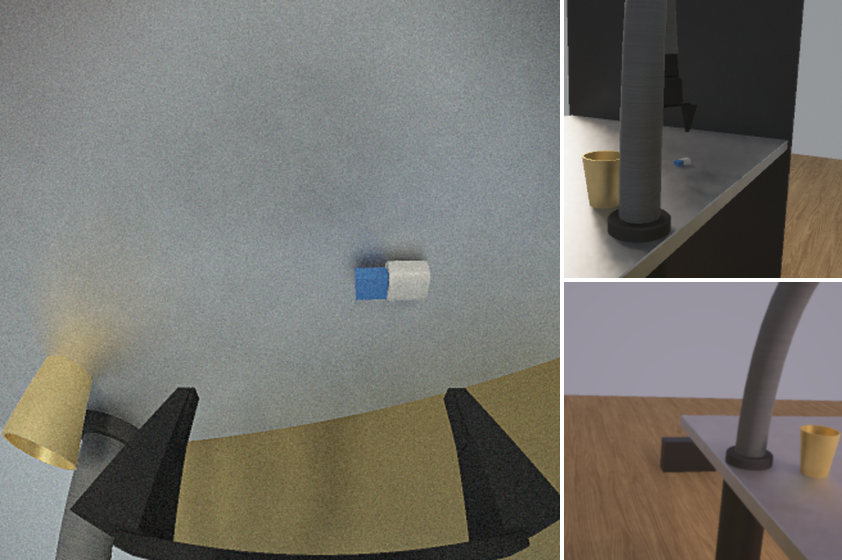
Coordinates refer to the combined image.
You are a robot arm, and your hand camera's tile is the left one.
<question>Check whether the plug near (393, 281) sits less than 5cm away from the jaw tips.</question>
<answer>no</answer>
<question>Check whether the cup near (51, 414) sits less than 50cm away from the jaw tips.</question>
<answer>yes</answer>
